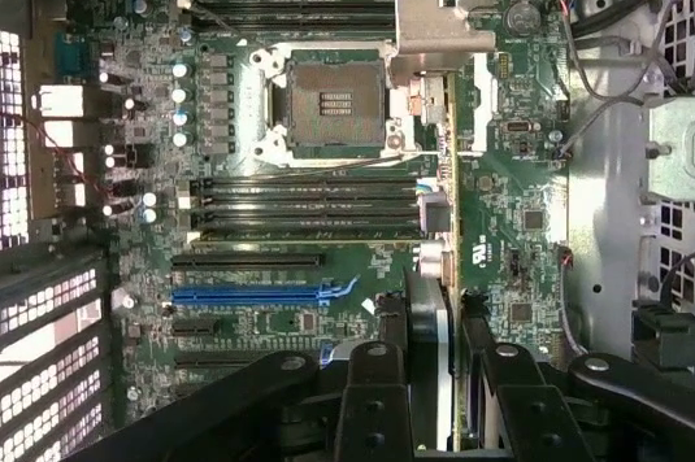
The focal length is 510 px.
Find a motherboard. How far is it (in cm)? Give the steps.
Pixel: (291, 173)
Endpoints: (63, 188), (565, 188)
Apparent size = 565 - 63 = 502 px
Real size ≈ 29.9 cm
Distance = focal length · real size / apparent size = 510 · 29.9 / 502 = 30.4 cm
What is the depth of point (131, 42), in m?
0.307
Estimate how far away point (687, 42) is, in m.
0.295
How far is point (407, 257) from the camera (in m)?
0.316
